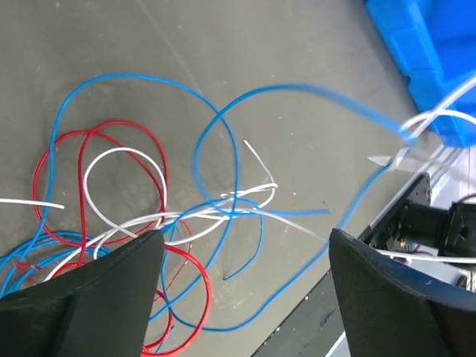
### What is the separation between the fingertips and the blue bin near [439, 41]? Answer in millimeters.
412

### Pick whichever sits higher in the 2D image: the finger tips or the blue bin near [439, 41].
the blue bin near [439, 41]

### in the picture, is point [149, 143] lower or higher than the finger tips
higher

